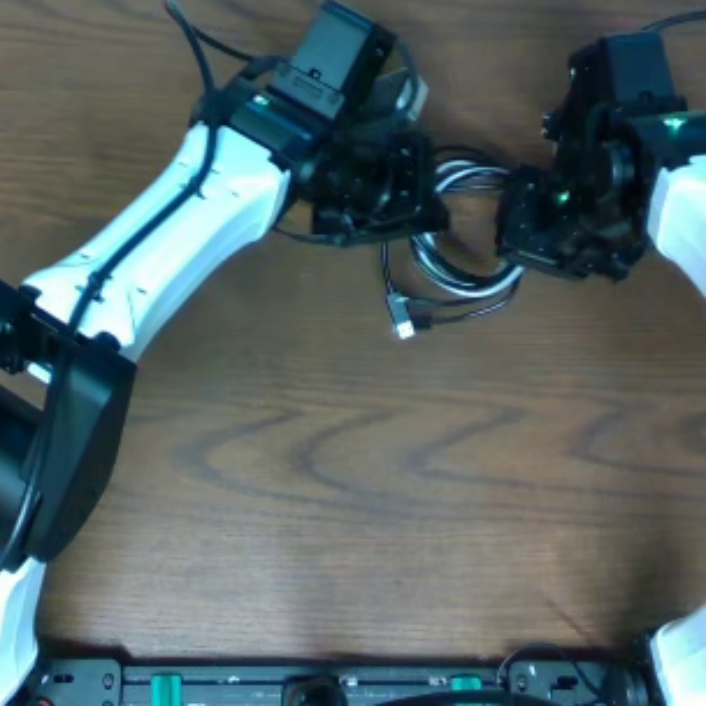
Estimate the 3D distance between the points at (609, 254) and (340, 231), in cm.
20.1
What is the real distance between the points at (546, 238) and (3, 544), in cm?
45.6
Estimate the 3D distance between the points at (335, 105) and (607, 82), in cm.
18.0
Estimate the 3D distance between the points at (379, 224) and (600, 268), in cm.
17.2
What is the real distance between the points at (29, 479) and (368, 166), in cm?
35.0
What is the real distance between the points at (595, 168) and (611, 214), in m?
0.061
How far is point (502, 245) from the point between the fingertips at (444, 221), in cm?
7.0
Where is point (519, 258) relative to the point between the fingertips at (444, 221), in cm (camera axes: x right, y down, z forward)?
4.6, 3.1, -4.5
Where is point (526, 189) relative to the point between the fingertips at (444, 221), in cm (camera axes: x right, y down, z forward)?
4.8, -2.1, -5.5
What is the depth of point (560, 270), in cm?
79.1
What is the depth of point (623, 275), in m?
0.785
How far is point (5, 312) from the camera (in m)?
0.490
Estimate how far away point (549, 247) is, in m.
0.777
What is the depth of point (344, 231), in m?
0.778
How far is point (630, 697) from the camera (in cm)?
69.2
